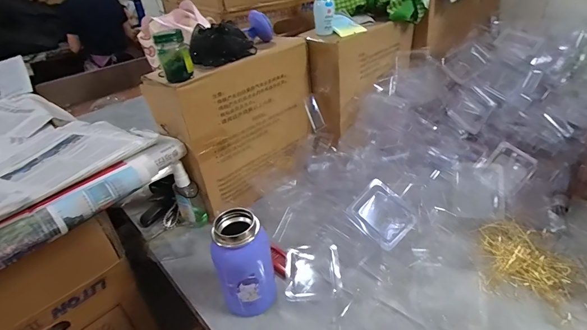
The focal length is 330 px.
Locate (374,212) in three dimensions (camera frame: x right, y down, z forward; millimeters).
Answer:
(129, 77, 531)

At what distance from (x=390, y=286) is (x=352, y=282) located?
5.5 cm

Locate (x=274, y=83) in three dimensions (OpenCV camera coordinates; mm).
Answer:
(-36, -149, 609)

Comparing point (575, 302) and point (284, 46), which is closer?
point (575, 302)

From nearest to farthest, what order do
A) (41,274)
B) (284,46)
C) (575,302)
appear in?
(575,302)
(41,274)
(284,46)

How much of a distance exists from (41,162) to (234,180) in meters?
0.319

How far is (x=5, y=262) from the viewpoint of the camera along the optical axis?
385mm

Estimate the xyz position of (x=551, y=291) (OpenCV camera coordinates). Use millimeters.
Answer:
(343, 168, 440)

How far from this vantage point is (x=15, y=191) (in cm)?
44.9

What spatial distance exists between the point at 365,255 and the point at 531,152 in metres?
0.420

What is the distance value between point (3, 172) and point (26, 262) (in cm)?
18.4

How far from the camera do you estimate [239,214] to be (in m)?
0.429

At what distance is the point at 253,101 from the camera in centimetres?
58.9

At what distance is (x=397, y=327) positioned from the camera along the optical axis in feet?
1.399

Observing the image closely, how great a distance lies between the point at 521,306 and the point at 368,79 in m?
0.479

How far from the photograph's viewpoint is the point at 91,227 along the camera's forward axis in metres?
0.525

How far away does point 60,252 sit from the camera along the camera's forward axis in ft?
1.660

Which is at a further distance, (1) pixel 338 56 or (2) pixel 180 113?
(1) pixel 338 56

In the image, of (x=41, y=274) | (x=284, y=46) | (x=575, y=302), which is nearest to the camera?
(x=575, y=302)

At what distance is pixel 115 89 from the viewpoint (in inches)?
59.51

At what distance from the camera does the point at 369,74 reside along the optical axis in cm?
70.5

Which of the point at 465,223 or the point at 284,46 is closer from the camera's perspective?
the point at 465,223

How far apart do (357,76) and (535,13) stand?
598mm
